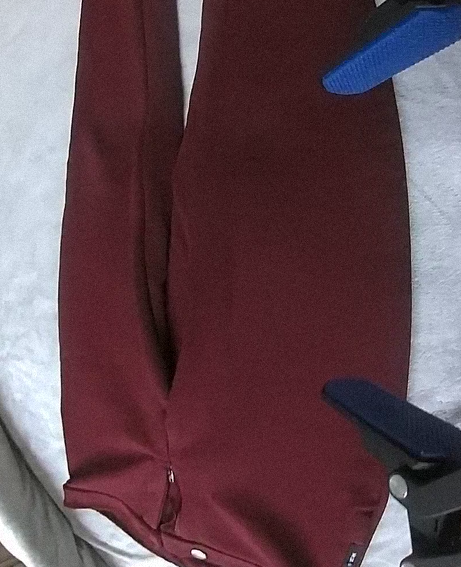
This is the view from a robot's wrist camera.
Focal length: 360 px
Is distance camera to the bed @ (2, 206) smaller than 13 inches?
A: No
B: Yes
A
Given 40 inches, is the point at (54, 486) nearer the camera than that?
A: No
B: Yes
B
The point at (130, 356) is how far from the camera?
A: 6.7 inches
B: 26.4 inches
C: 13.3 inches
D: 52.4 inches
C
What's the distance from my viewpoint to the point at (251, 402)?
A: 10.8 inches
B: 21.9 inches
A
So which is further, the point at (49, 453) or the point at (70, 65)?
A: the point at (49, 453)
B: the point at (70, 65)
A
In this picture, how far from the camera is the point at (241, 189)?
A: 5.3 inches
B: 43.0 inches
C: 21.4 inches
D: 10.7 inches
D
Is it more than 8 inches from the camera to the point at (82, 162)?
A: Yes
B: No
A
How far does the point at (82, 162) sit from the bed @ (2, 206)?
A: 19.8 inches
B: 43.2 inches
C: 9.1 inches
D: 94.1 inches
C
